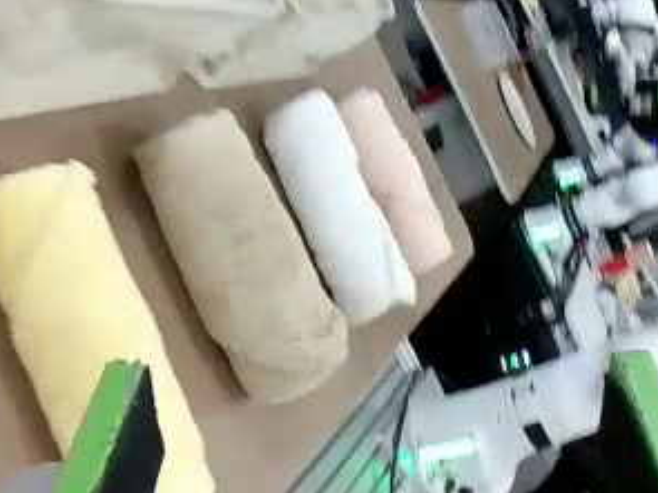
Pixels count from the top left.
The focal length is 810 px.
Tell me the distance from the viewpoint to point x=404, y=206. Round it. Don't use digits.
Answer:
ninety-one centimetres
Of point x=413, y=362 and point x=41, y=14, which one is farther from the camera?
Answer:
point x=413, y=362
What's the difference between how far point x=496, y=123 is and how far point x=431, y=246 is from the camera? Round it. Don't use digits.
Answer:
one hundred thirty-five centimetres
